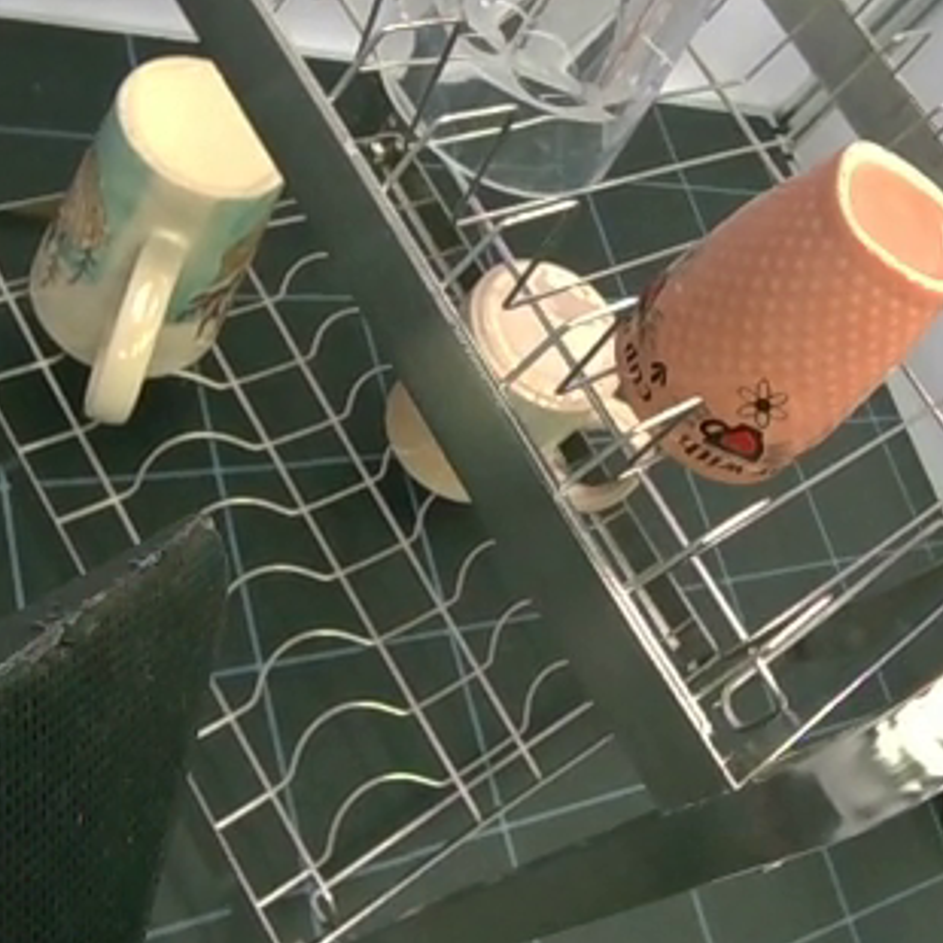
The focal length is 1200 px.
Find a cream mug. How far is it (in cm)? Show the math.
Position in the image: (150, 241)
Opposite edges: (66, 200), (239, 281)
Size in pixels = sqrt((239 - 66)**2 + (281 - 200)**2) = 191 px
Real size ~ 7.9 cm
Depth = focal length * real size / size in pixels = 1200 * 7.9 / 191 = 49.6 cm
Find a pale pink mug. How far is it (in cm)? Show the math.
Position in the image: (780, 320)
Opposite edges: (699, 396), (932, 182)
Size in pixels = sqrt((932 - 699)**2 + (396 - 182)**2) = 316 px
Real size ~ 8.4 cm
Depth = focal length * real size / size in pixels = 1200 * 8.4 / 316 = 31.9 cm
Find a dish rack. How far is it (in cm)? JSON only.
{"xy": [436, 655], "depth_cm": 64.2}
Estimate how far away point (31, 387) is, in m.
0.599
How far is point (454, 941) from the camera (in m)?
0.384
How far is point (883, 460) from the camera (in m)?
0.938
